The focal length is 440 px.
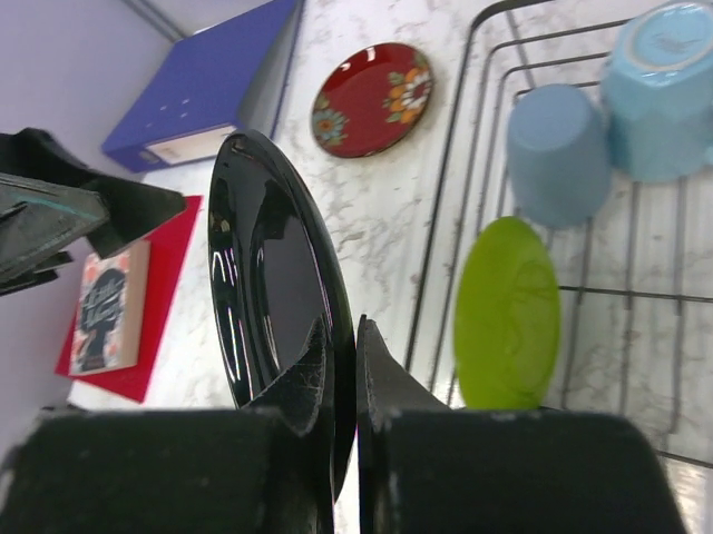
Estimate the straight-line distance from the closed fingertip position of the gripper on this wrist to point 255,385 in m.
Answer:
0.090

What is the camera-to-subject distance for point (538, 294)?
29.9cm

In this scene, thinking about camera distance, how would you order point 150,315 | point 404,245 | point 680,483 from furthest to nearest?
point 150,315, point 404,245, point 680,483

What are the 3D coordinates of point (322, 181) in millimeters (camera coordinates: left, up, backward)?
(40, 108, -547)

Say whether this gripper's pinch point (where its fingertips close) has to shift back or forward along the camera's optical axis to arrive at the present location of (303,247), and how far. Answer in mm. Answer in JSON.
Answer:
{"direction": "forward", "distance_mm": 25}

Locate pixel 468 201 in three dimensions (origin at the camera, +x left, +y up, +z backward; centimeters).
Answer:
(-11.5, 6.7, -43.8)

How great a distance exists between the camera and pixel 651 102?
261mm

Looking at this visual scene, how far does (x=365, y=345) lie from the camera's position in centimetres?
11.4

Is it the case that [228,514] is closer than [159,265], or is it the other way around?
[228,514]

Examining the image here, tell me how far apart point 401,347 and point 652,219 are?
242 mm

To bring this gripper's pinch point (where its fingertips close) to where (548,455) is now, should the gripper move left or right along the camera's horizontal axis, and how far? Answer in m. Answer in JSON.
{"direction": "right", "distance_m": 0.016}

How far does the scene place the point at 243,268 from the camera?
21.9 cm

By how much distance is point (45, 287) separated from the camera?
707mm

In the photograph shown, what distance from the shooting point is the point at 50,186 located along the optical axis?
0.201m

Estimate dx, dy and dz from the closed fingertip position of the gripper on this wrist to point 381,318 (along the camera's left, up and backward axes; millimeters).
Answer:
(-30, -32, -301)

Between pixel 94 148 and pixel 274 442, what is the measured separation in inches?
34.46

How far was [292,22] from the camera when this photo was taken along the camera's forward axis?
65.6 centimetres

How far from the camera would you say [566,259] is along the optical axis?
37.6 centimetres

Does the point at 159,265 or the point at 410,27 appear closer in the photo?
the point at 410,27

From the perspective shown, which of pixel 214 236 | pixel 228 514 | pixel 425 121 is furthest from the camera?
pixel 425 121

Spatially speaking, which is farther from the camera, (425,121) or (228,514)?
(425,121)

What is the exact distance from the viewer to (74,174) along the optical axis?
0.961 ft

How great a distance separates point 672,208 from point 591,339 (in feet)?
0.408

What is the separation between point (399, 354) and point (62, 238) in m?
0.306

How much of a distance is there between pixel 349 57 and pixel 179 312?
0.425 meters

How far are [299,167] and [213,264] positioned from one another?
0.364 meters

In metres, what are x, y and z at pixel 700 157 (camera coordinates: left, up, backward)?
(-0.247, 0.079, -0.307)
